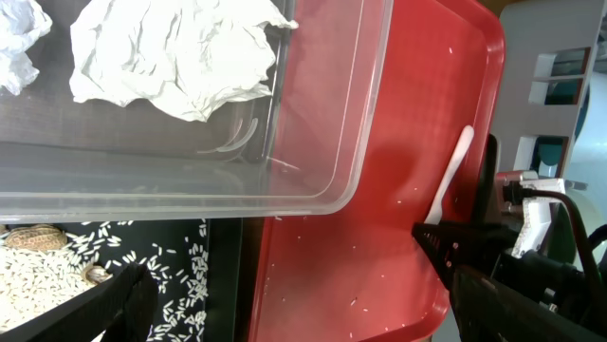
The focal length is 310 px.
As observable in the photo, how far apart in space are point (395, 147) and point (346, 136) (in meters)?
0.17

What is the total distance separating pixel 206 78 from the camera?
0.648 feet

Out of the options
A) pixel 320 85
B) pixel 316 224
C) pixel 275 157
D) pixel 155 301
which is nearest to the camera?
pixel 155 301

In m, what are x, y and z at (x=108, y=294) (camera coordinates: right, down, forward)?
(-0.047, 0.029, 0.074)

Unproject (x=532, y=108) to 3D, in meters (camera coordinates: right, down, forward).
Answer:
(0.270, -0.074, 0.360)

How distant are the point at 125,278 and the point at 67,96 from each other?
14.5cm

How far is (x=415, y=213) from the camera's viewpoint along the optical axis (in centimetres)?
36.3

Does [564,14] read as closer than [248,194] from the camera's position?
No

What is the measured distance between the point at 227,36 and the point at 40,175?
13.0 cm

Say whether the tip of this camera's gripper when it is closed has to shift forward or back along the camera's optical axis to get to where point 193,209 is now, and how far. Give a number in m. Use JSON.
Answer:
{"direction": "forward", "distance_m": 0.030}

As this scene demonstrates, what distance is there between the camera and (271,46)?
22.3 cm

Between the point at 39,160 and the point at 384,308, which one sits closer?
the point at 39,160

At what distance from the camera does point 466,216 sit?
409 mm

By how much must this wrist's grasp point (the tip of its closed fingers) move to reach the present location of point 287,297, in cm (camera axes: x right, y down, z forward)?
(-1.4, 8.3, 18.9)

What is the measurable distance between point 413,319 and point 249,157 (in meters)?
0.32

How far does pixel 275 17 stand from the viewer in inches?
8.42

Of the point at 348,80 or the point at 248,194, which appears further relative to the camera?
the point at 348,80

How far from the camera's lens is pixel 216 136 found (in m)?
0.22

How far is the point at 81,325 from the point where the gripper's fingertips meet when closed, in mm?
56

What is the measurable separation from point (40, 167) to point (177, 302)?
0.13 m

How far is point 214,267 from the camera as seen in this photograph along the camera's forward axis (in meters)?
0.24

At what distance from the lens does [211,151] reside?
0.22 metres

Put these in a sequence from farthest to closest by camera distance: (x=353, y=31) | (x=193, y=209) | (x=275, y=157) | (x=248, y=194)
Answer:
(x=275, y=157), (x=353, y=31), (x=248, y=194), (x=193, y=209)

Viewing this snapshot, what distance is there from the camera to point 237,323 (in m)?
0.26

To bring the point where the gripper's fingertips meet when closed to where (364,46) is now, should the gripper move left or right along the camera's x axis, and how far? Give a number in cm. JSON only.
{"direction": "right", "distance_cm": 3.3}

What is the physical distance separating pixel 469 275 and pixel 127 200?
12.0cm

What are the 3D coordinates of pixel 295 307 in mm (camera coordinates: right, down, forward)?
(-8, 128, 291)
